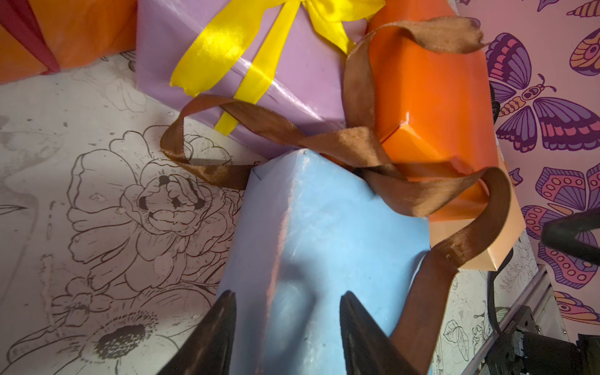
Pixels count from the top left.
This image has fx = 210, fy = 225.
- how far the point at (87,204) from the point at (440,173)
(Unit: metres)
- Just about 0.222 m.
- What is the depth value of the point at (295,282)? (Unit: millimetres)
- Around 100 mm.
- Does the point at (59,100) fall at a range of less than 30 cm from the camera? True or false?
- True.
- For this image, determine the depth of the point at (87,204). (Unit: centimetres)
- Somewhere near 12.8 cm.
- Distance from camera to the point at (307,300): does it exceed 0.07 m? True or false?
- True.
